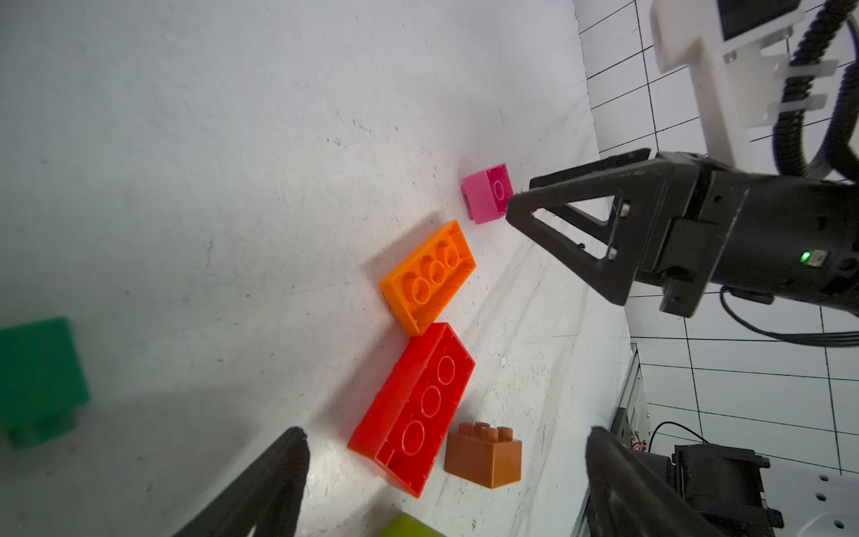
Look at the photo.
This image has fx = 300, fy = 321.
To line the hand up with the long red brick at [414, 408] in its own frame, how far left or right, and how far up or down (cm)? It's 1.3 cm to the left and 2.5 cm down.
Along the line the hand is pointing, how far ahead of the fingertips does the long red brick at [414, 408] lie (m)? It's 0.032 m.
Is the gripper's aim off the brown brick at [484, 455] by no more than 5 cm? no
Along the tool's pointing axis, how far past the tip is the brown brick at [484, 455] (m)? Estimated 0.038 m.
